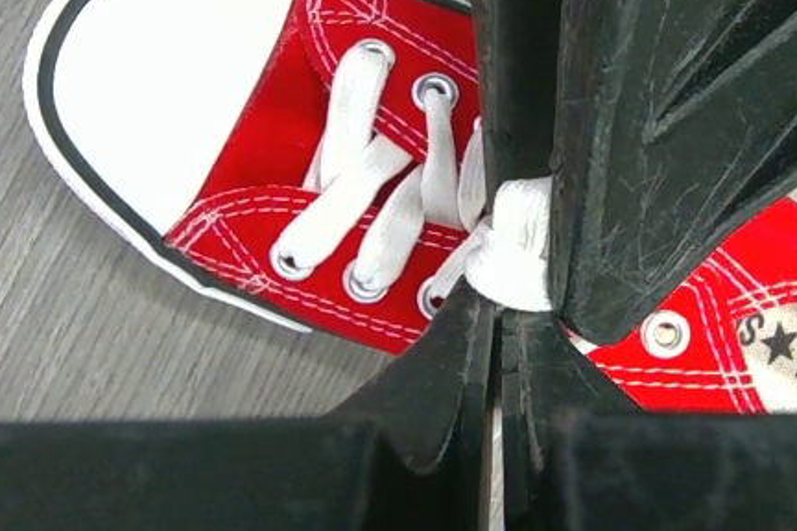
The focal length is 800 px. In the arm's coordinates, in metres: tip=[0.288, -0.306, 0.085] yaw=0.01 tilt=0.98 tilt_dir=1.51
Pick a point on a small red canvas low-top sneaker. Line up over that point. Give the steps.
Small red canvas low-top sneaker: at (251, 65)
Going straight down, the gripper lands at: (469, 290)
Error right in the image ≈ -0.051 m
Error up in the image ≈ 0.049 m
Image right, in the arm's axes = (cos(yaw), sin(yaw)) = (cos(0.01), sin(0.01)) = (1.000, 0.010)
Image up, in the arm's axes = (-sin(yaw), cos(yaw)) = (-0.010, 1.000)
Move = error right × image right + error up × image up = -0.051 × (1.000, 0.010) + 0.049 × (-0.010, 1.000) = (-0.051, 0.048) m
Target = tip + move = (0.288, -0.306) + (-0.051, 0.048) = (0.237, -0.258) m
Length of the move = √((-0.051)² + 0.048²) = 0.070 m
Already lined up (within 0.02 m)? 0.070 ≥ 0.02, so no
